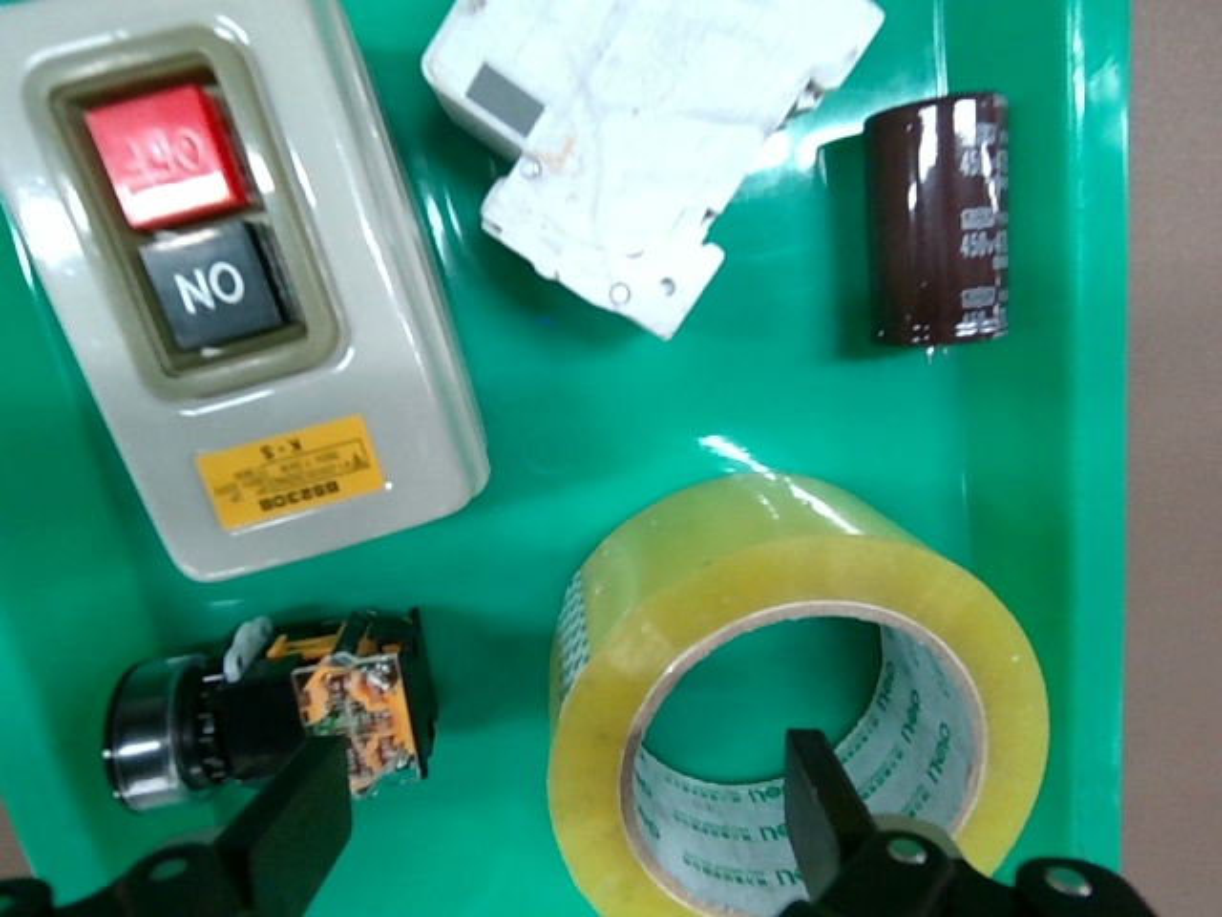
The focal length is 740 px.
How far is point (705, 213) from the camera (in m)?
0.141
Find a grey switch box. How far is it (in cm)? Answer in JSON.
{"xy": [228, 285], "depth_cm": 12.0}
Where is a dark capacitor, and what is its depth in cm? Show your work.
Pixel: (936, 222)
Edge pixels: (935, 98), (938, 345)
Apparent size = √((938 - 935)² + (345 - 98)²) = 247 px
Real size ≈ 5.0 cm
Depth = focal length × real size / apparent size = 740 × 5.0 / 247 = 15.0 cm
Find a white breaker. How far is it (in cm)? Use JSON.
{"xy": [613, 153], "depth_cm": 13.8}
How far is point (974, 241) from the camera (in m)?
0.155
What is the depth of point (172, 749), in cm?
16.0
